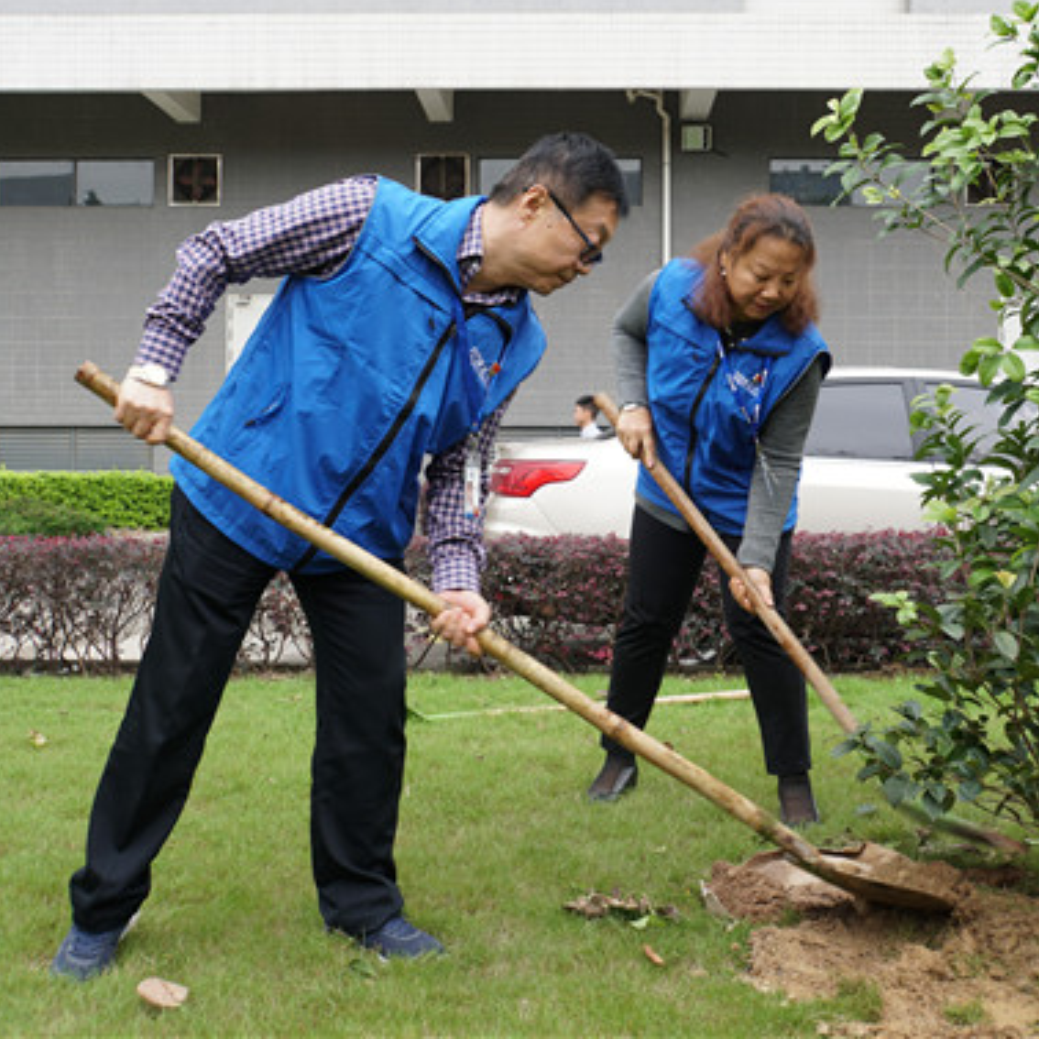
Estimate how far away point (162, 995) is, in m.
2.572
